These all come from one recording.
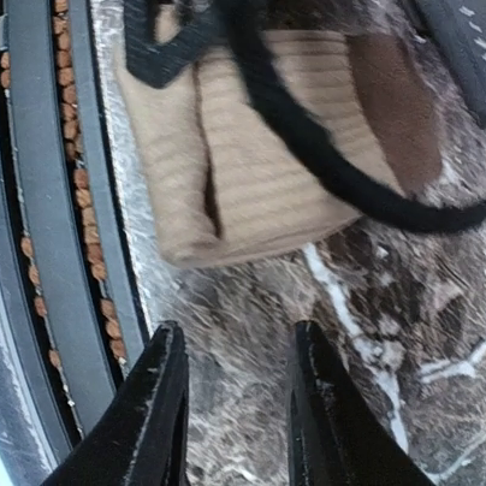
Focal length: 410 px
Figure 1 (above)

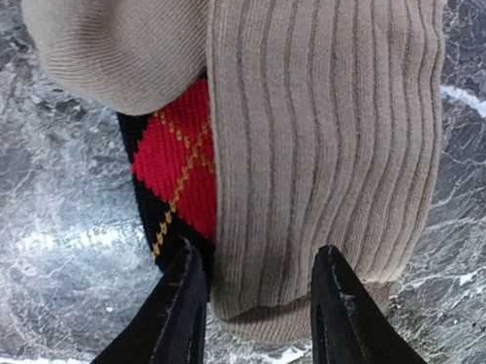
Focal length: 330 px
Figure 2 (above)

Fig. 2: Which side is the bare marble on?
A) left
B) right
A
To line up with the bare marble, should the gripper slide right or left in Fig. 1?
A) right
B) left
A
